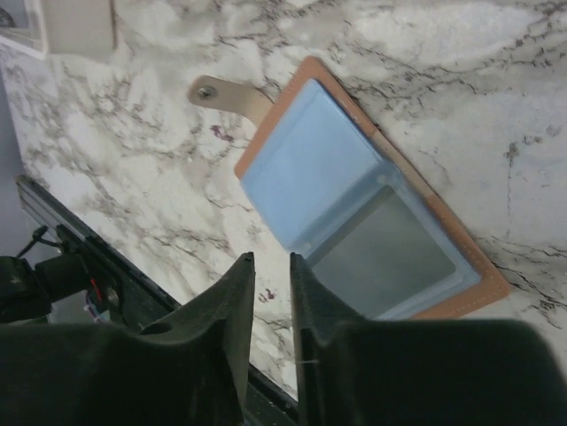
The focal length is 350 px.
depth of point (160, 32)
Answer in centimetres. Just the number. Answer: 27.2
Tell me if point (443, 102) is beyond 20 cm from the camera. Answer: no
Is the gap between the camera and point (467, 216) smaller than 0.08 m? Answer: no
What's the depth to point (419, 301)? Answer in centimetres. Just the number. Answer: 18.3
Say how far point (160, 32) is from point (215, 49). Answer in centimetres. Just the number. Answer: 6.6
